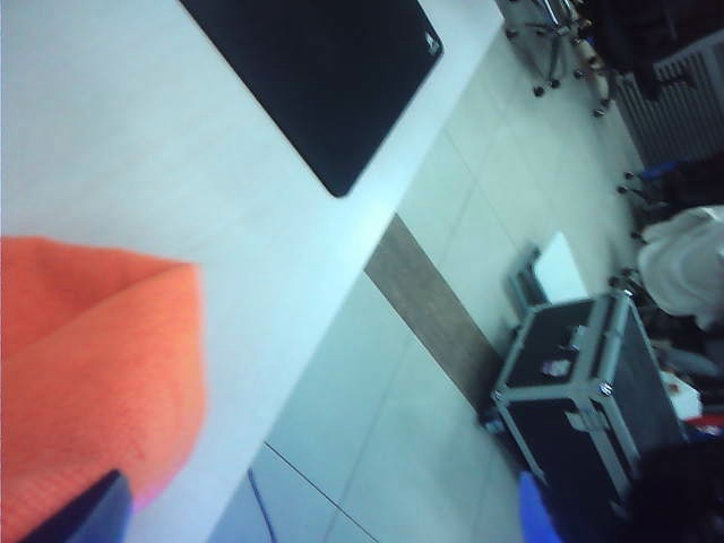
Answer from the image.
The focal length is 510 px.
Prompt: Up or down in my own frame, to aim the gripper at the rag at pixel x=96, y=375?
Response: down

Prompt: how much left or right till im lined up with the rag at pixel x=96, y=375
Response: 4.1 in to the left

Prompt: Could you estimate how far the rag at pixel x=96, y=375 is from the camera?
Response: 8.3 in

